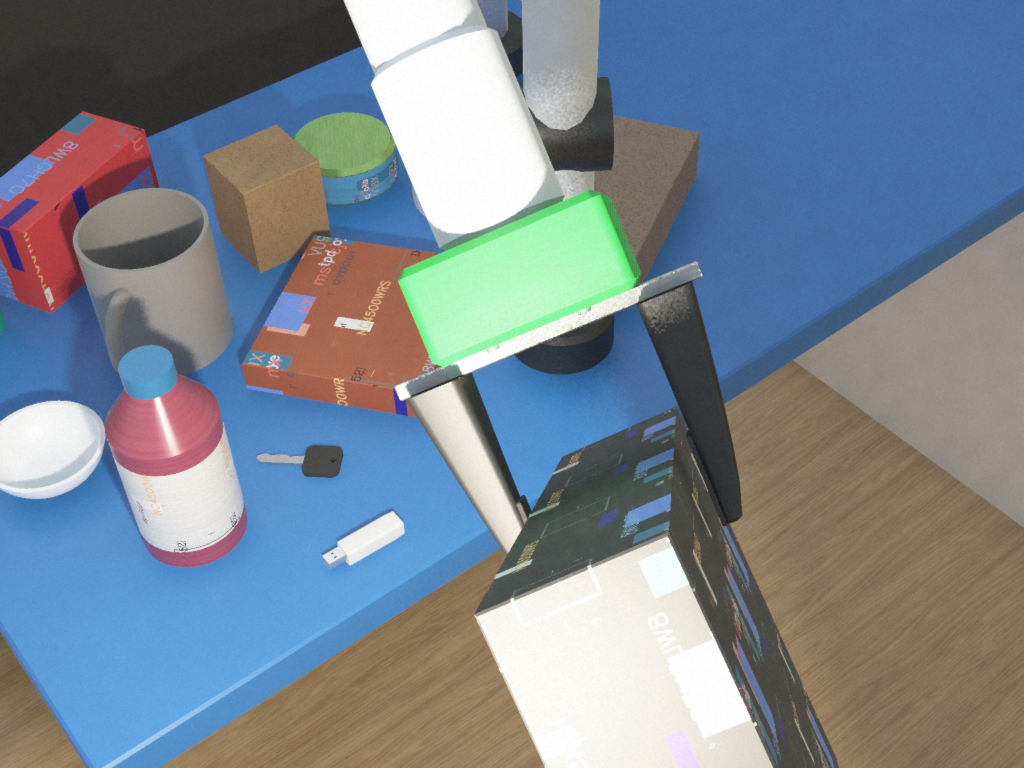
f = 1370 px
**Question:** Any idea how far pixel [90, 131] is from the box at [342, 329]? Measure in cm.
**Answer:** 26.7 cm

**Question:** How far does the plug at [365, 541] lie from the point of view of this shot? Measure in cm.
**Answer:** 83.1 cm

**Question:** Is the camera closer to the key at [311, 461] than to pixel [986, 675]?
**Answer:** yes

